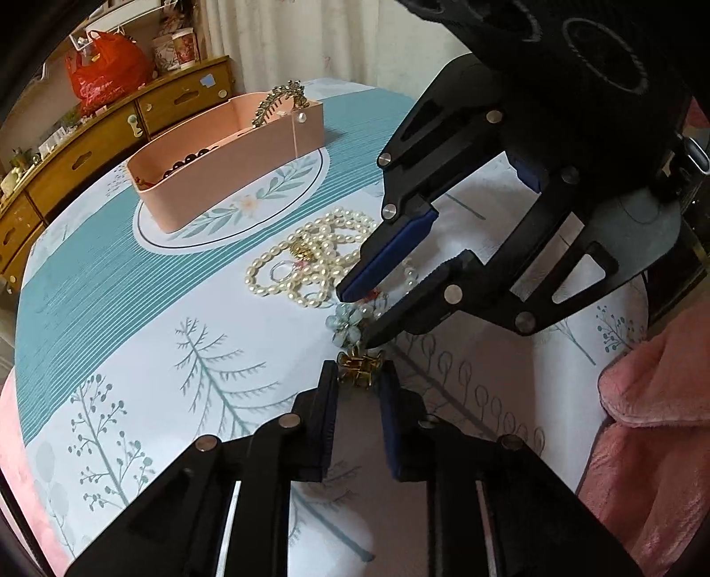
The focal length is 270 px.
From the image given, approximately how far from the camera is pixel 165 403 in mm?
115

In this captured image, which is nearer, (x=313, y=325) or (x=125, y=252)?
(x=313, y=325)

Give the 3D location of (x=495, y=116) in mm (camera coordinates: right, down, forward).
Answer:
(55, -71, 77)

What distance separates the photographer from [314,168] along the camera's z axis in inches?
8.67

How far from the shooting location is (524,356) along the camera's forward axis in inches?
5.28

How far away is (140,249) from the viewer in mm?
172

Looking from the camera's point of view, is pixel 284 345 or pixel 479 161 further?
pixel 284 345

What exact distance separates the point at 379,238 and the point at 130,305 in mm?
173

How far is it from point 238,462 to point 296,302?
9.8cm

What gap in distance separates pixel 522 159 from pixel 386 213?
61 mm

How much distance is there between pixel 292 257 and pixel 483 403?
138 millimetres

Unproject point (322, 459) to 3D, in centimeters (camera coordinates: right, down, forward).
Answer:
(-0.9, 4.4, 6.8)

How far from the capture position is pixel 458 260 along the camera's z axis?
94mm

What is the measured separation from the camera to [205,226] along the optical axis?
18.2cm

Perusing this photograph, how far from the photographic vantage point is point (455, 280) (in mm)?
93

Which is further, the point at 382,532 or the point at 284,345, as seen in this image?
the point at 284,345

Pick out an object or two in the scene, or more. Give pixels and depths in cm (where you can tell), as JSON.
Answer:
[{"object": "pink box", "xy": [231, 155], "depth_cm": 17.6}, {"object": "red bag", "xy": [106, 73]}, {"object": "long wooden sideboard", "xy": [111, 132]}, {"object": "gold clip", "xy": [360, 364], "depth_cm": 12.3}]

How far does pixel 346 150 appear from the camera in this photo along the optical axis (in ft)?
0.78
